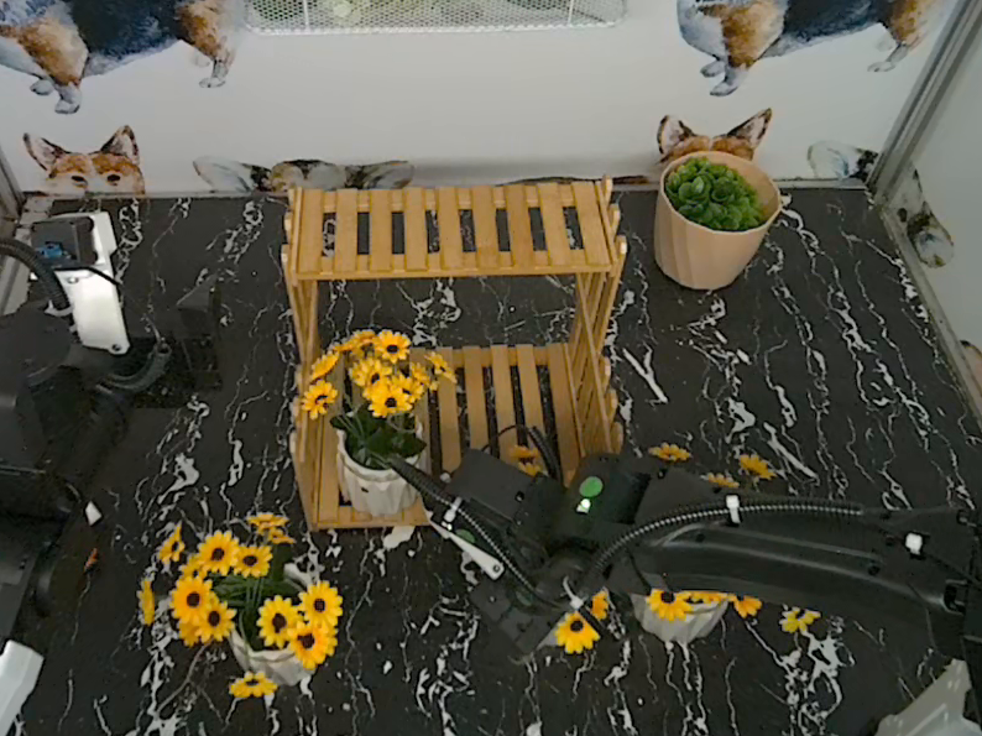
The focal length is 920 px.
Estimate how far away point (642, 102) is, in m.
1.18
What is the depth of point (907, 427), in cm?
101.4
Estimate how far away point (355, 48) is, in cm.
111.6
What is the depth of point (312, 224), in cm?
82.7
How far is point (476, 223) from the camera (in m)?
0.83
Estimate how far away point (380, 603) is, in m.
0.90
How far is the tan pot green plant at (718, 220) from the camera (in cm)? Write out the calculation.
Edge pixels: (718, 151), (718, 288)
Real span ~ 16.6 cm
Span in pixels = 288 - 151 = 137 px
Distance from the camera = focal length * real span / span in pixels = 920 * 16.6 / 137 = 111.5 cm
